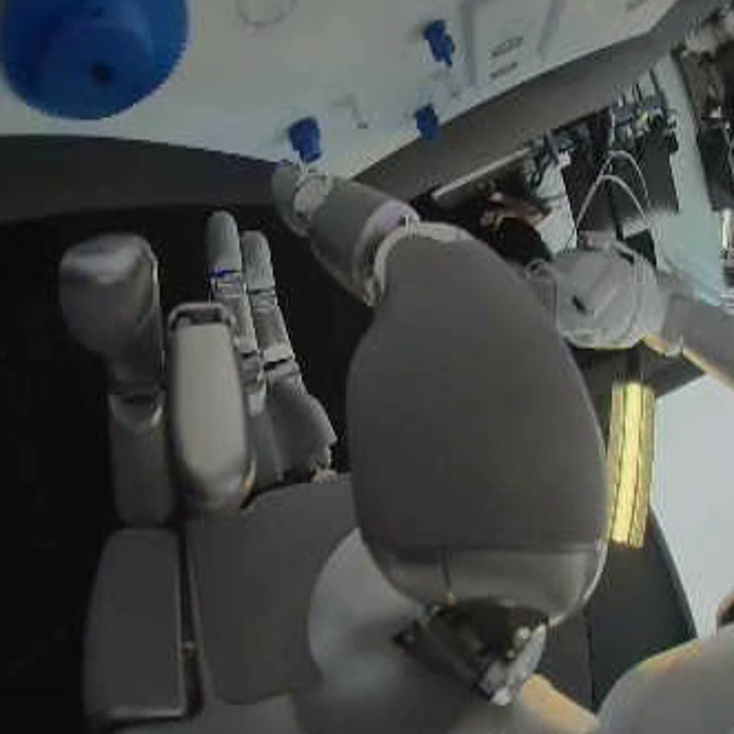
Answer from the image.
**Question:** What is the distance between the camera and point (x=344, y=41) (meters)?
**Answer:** 0.110

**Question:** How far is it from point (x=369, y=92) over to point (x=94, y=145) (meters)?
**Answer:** 0.172

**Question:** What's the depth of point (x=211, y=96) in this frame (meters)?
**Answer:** 0.105

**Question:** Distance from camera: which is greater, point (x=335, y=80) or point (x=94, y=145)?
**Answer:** point (x=335, y=80)

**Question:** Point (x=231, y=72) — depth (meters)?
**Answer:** 0.097

